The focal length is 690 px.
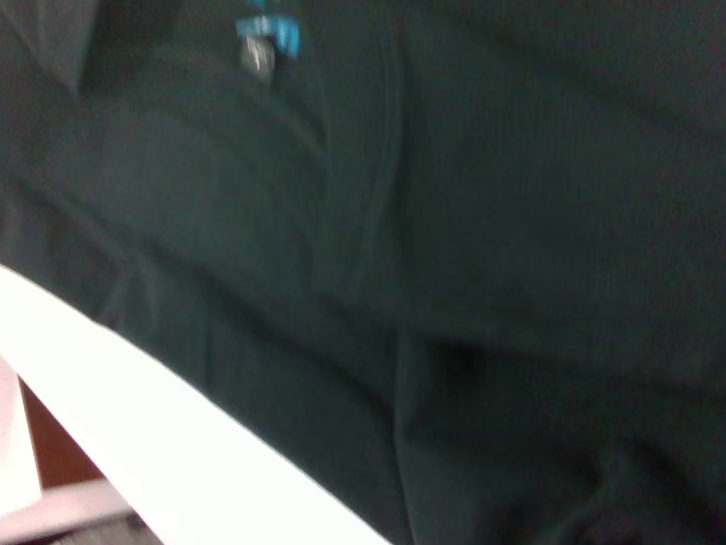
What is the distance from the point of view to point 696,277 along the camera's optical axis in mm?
206

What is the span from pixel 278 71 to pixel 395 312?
11.6 cm

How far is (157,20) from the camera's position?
13.00 inches

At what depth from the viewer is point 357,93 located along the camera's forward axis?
0.271 metres

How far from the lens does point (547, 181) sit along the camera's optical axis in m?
0.231

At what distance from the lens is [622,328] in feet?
0.706

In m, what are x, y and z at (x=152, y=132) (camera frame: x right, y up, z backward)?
(-0.100, 0.066, -0.332)

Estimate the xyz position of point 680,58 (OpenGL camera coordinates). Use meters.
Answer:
(0.096, 0.064, -0.211)

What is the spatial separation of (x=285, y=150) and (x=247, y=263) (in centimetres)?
5.0

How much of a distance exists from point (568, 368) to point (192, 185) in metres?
0.181

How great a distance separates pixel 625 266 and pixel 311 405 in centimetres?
12.7

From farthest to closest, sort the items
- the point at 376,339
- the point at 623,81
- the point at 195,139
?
1. the point at 195,139
2. the point at 376,339
3. the point at 623,81

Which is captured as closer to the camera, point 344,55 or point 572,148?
point 572,148

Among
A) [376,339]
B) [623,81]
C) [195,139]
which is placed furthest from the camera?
[195,139]

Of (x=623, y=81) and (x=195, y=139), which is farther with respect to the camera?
(x=195, y=139)

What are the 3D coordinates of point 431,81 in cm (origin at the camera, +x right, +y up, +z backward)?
(2.5, 7.0, -25.4)

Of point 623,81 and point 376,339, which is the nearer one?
point 623,81

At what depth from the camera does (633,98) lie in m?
0.217

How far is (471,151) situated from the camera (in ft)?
0.806

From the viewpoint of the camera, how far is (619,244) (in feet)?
0.714

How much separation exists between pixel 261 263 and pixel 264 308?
0.062 feet

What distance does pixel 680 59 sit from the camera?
21.1cm

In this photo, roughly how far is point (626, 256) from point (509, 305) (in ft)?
0.133
